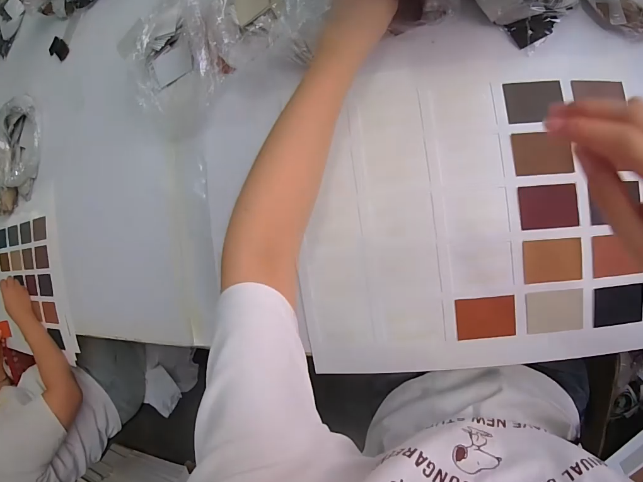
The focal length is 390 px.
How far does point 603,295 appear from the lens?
13.55 inches

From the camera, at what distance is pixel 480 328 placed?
0.400m

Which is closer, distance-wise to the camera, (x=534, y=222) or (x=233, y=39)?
(x=534, y=222)

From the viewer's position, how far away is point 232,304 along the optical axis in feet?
0.888

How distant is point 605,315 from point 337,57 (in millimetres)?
397

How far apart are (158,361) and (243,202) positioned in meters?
0.855

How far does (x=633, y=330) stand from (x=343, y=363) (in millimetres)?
362

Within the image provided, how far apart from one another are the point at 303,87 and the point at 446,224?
0.210 metres

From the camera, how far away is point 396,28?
1.310 feet

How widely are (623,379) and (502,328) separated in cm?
59.0

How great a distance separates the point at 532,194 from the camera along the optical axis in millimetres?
371

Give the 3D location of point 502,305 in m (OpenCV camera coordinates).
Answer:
(0.199, 0.070, 0.391)

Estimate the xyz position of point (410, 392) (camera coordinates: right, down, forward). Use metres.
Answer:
(0.113, 0.198, 0.470)

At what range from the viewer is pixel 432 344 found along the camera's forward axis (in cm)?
42.2

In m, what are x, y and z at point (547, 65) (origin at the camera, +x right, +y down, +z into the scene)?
(0.245, -0.208, 0.350)

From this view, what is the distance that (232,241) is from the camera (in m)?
0.309

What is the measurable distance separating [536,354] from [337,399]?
1226mm

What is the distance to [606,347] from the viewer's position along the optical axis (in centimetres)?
35.1

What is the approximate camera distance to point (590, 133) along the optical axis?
14.2 cm
